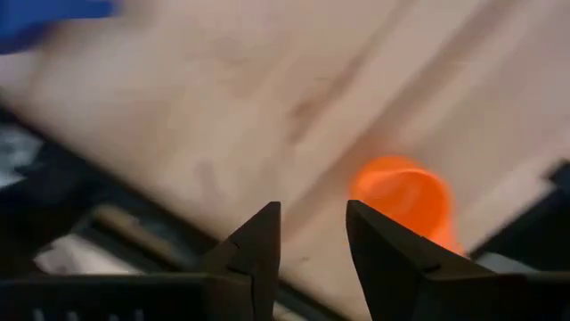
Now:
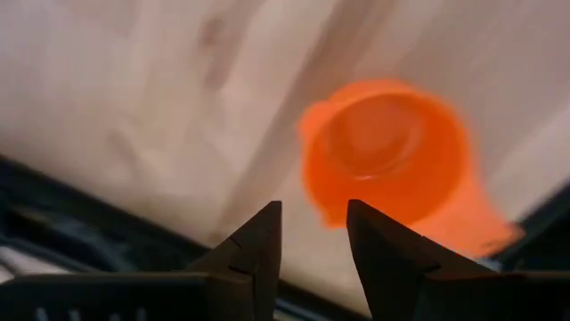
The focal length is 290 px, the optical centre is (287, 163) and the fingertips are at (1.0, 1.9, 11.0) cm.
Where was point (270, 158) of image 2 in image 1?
[316, 195]
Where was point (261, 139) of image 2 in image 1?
[313, 182]
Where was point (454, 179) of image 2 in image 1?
[439, 220]
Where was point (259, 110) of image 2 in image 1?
[317, 162]
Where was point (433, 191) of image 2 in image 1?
[424, 227]
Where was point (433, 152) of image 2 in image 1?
[426, 203]
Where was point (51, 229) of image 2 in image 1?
[137, 232]
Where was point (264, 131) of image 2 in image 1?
[316, 177]
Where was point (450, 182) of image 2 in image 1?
[436, 222]
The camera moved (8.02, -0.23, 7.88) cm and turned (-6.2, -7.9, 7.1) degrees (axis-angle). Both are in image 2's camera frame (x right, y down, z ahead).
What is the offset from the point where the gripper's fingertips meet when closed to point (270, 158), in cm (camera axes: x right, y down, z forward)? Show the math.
In image 1: (316, 195)
Lens distortion: small
Corrected for the turn = (316, 195) rotated by (6.2, 7.9, -7.1) degrees = (359, 158)
Disparity in x = 359 - 270 = 89 px
Pixels from centre = 359 - 287 = 72 px
Depth = (focal length * move right - pixels from centre * move ahead) / disparity = (290 * 8.02 - 72 * 7.88) / 89 = (2325.8 - 567.36) / 89 = 1758.44 / 89 = 19.8 cm
Right of the camera = (x - centre x) * depth / focal length = (270 - 287) * 19.8 / 290 = -1.2 cm
Down from the camera = (y - centre y) * depth / focal length = (158 - 163) * 19.8 / 290 = -0.3 cm
From the fingertips = (right, down, depth) - fingertips = (-1.2, -0.3, 19.8) - (1.0, 1.9, 11.0) = (-2.2, -2.2, 8.8) cm
Between the fingers? no
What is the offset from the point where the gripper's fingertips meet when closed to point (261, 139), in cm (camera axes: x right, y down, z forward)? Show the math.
In image 1: (313, 182)
Lens distortion: small
Corrected for the turn = (313, 182) rotated by (6.2, 7.9, -7.1) degrees = (354, 145)
Disparity in x = 354 - 261 = 93 px
Pixels from centre = 354 - 287 = 67 px
Depth = (focal length * move right - pixels from centre * move ahead) / disparity = (290 * 8.02 - 67 * 7.88) / 93 = (2325.8 - 527.96) / 93 = 1797.84 / 93 = 19.3 cm
Right of the camera = (x - centre x) * depth / focal length = (261 - 287) * 19.3 / 290 = -1.7 cm
Down from the camera = (y - centre y) * depth / focal length = (139 - 163) * 19.3 / 290 = -1.6 cm
From the fingertips = (right, down, depth) - fingertips = (-1.7, -1.6, 19.3) - (1.0, 1.9, 11.0) = (-2.7, -3.5, 8.3) cm
Between the fingers? no
